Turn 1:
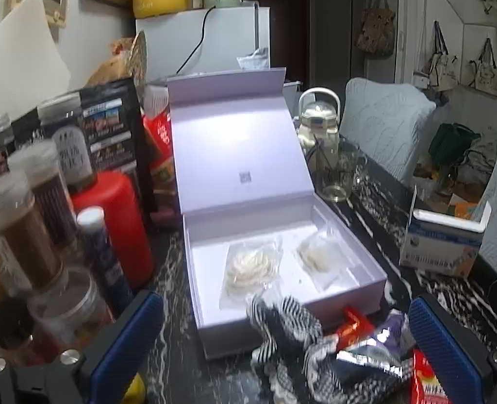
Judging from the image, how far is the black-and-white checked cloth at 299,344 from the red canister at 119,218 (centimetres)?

25.6 cm.

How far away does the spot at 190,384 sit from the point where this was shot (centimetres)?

27.1 cm.

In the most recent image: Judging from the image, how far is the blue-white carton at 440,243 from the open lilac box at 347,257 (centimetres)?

13.9 cm.

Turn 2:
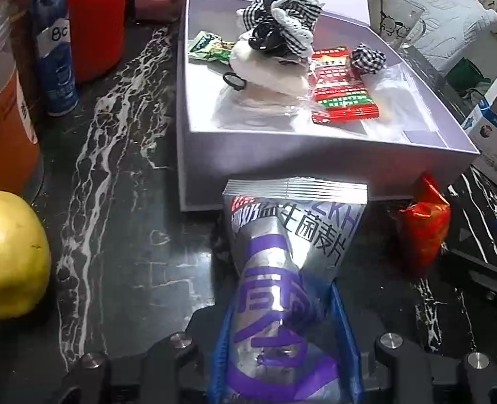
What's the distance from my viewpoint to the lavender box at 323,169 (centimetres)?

16.4 cm.

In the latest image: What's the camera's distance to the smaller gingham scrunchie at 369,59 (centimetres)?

22.8 cm.

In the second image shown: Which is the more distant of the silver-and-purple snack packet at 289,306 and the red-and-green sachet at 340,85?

The red-and-green sachet.

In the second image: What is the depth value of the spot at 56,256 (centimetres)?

13.6 cm.

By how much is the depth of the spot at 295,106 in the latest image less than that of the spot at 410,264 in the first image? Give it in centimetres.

16.3 cm.

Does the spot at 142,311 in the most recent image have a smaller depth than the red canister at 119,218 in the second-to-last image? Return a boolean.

True

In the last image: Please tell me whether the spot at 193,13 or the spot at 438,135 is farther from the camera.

The spot at 193,13.

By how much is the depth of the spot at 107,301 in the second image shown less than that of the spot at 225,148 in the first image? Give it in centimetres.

37.6 cm.

